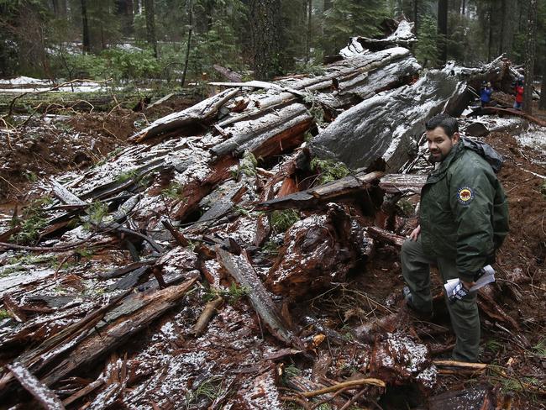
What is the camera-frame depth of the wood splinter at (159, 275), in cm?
376.6
